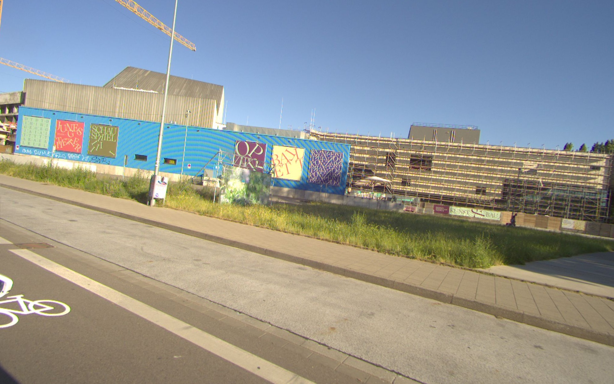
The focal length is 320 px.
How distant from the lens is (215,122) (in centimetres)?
7140

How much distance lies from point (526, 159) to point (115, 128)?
87904 mm

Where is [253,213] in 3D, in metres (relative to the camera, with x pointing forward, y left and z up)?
(11.77, 2.05, -0.48)

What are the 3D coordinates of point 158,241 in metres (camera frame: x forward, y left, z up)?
(7.62, 3.63, -0.94)

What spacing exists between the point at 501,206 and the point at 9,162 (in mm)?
90748

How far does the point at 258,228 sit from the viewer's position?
1033 centimetres

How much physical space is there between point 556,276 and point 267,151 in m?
38.4

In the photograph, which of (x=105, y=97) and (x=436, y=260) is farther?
(x=105, y=97)

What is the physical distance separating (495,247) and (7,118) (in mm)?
106015

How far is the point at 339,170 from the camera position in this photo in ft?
140

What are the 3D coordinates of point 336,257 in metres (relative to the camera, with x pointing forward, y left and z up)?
(7.36, -0.66, -1.26)

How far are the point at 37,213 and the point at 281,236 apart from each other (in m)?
7.23

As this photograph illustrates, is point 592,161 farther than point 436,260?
Yes

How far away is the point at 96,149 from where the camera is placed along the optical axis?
4546 cm

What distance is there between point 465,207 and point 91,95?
276 ft

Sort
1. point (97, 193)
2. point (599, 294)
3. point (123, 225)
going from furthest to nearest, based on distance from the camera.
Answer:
point (97, 193) → point (123, 225) → point (599, 294)

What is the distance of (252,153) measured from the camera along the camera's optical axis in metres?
43.6

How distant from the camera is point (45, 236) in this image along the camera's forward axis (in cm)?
695

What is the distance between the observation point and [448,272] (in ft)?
23.1

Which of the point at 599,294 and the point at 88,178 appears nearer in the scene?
the point at 599,294

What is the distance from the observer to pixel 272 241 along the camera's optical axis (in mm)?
8422

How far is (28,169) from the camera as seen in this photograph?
20.2 meters

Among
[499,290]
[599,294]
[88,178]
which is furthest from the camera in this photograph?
[88,178]
